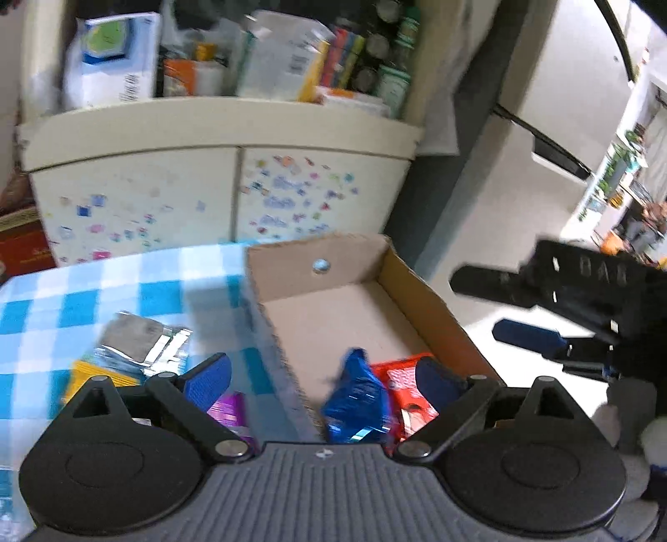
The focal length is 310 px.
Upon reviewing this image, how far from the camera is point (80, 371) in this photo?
19.7cm

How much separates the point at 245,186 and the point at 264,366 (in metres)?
0.222

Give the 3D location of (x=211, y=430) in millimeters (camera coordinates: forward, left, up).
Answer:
(66, 28, -35)

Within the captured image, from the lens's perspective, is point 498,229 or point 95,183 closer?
point 95,183

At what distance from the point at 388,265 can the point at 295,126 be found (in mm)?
213

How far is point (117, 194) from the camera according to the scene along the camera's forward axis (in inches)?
11.61

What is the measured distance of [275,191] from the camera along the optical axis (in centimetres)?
39.7

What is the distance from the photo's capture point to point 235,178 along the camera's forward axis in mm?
357

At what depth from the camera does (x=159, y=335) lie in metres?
0.262

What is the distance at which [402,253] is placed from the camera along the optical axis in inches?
24.33

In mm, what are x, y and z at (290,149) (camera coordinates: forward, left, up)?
(360, 43, 171)

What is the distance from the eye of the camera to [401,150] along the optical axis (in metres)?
0.428

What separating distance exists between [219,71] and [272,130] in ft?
0.330

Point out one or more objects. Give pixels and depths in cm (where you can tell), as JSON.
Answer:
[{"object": "cream cabinet", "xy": [209, 192], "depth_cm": 35.4}, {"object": "red snack bag", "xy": [404, 384], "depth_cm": 26.4}, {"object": "yellow packet", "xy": [90, 371]}, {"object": "blue snack bag", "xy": [359, 400], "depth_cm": 20.5}, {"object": "open cardboard box", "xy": [421, 288], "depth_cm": 35.9}, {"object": "blue checked tablecloth", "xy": [84, 292], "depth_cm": 29.8}]

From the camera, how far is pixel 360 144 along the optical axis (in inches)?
15.53

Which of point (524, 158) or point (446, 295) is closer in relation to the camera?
point (524, 158)

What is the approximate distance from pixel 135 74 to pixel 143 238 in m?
0.209

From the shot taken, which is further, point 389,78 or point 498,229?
point 498,229
